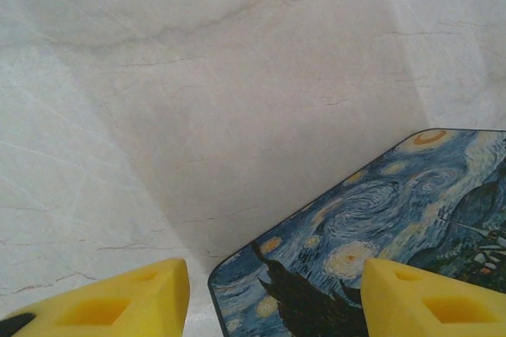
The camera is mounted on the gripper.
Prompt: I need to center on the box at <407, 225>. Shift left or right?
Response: right

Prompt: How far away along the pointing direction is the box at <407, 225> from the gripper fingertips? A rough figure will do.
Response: 36 mm

